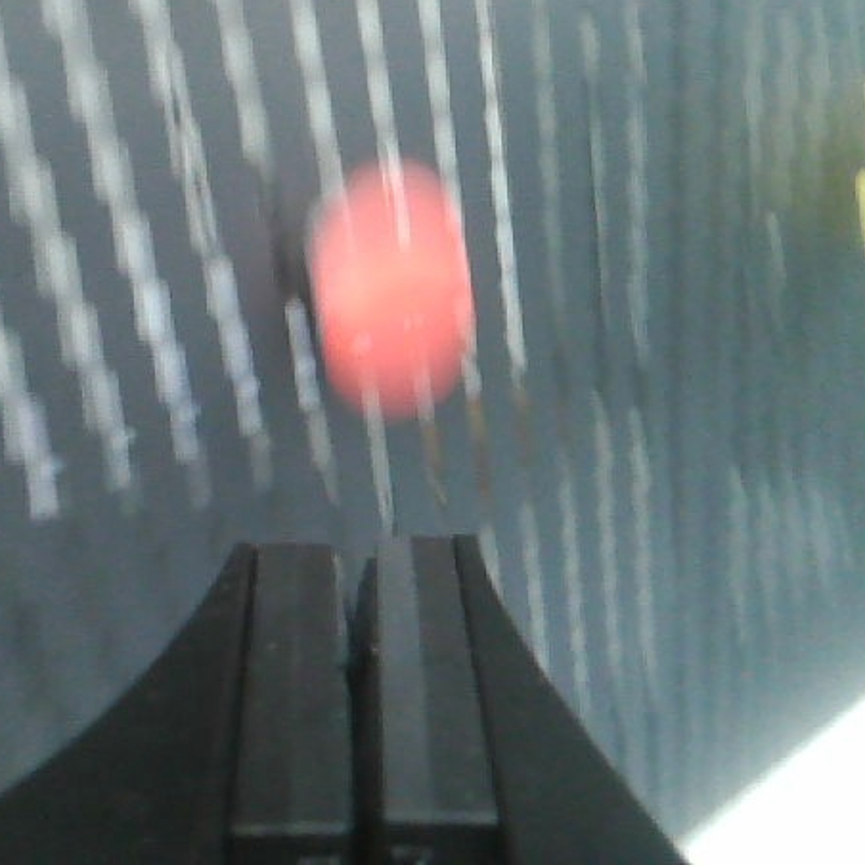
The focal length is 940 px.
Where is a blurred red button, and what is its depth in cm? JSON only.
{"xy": [391, 289], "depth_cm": 20.3}
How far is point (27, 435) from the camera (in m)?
0.196
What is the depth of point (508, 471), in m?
0.270
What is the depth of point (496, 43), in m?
0.227
